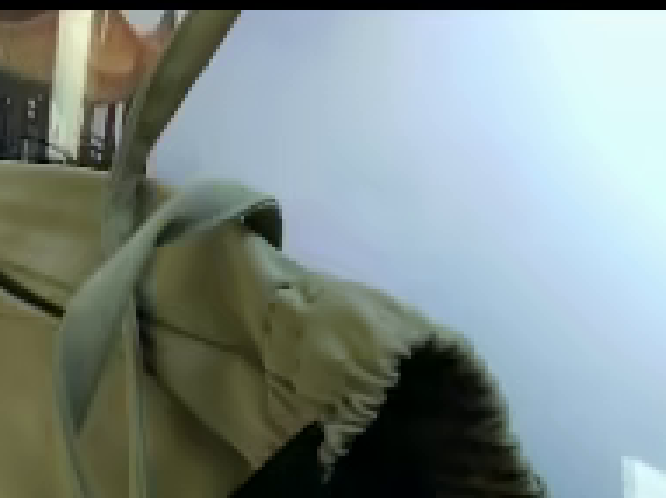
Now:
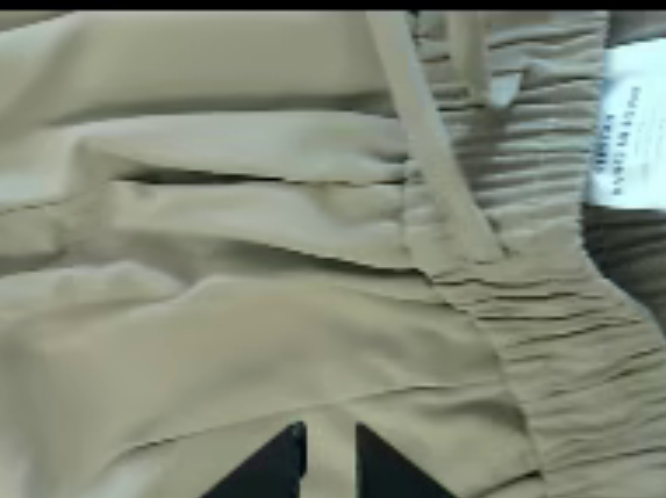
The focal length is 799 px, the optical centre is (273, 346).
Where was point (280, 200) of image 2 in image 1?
out of view
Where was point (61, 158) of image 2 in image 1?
out of view
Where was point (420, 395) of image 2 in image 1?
out of view
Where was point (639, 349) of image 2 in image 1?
out of view
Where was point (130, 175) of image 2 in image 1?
out of view
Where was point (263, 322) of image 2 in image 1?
out of view
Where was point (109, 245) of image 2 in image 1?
out of view
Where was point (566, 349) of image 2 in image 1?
out of view
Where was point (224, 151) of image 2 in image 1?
out of view
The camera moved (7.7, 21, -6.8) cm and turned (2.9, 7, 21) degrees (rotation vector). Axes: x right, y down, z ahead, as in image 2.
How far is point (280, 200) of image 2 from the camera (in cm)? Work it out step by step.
Same point in image 1: out of view, so can't triangulate
Depth ≈ 26.3 cm
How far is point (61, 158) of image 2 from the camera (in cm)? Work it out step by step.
Same point in image 1: out of view, so can't triangulate
Depth ≈ 29.5 cm
